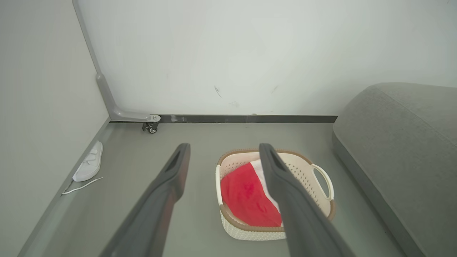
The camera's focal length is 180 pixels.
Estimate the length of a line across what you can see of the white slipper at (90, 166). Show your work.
True size ≈ 14.3 cm
Endpoints: (80, 181), (103, 148)
Size in pixels = √((103 − 80)² + (181 − 148)²) = 40 px
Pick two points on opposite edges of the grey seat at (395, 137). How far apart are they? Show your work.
True size ≈ 46.6 cm
Endpoints: (395, 82), (395, 237)
Size in pixels = 237 − 82 = 155 px
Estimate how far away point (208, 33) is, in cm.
61.9
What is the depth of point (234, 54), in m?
0.677
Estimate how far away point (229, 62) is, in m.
0.694
